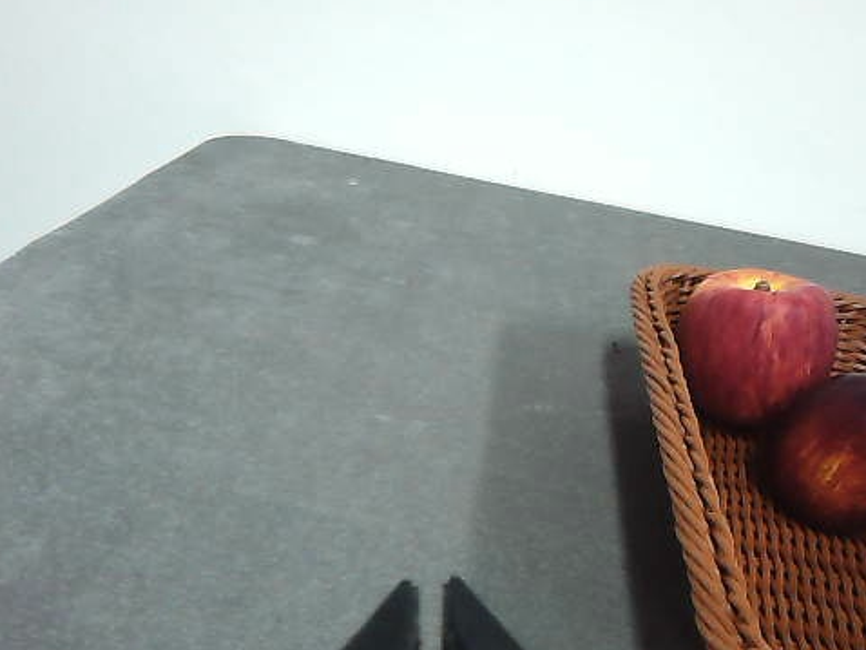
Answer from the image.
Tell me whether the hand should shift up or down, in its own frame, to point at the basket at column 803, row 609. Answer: Down.
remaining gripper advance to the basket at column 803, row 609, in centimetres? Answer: 15.1 cm.
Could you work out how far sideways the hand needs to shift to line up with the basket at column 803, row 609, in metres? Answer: Right 0.134 m.
